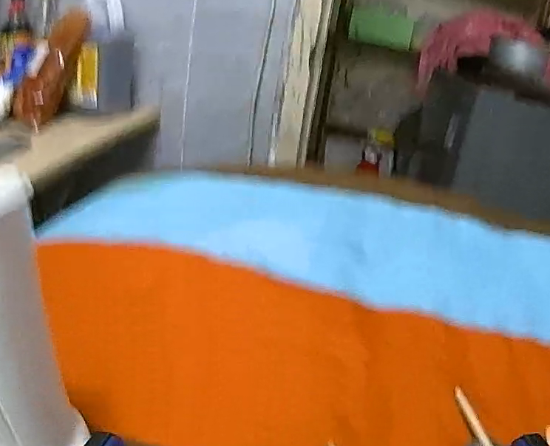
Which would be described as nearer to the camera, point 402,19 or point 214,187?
point 214,187

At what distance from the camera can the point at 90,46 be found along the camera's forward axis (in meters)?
0.64

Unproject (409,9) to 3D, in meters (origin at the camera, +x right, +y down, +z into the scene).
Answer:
(0.548, -0.954, 1.775)

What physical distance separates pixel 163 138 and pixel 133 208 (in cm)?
43.6

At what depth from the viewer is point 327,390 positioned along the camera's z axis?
0.23 metres

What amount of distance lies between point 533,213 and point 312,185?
2.861ft

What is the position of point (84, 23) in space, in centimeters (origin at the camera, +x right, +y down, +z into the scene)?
(-29.7, -32.2, 61.9)

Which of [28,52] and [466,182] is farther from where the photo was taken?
[466,182]

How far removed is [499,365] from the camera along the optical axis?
0.868 feet

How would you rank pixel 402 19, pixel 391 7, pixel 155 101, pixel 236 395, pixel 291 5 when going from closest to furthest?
pixel 236 395, pixel 291 5, pixel 155 101, pixel 402 19, pixel 391 7

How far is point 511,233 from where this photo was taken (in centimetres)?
41.1

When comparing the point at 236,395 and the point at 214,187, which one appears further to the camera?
the point at 214,187

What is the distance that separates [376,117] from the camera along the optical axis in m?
1.91

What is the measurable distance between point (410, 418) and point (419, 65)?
1749mm

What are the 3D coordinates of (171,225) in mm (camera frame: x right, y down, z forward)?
(-82, 0, 356)

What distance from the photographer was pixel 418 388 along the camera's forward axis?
0.785 feet

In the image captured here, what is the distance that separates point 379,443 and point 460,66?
5.330ft

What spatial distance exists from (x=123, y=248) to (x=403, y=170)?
4.805 ft

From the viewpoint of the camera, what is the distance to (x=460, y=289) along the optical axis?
13.08 inches

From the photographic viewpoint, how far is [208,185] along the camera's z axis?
435mm

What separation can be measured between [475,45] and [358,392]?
157.0cm

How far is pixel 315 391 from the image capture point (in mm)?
230

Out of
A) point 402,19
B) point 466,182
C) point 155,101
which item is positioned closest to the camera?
point 155,101
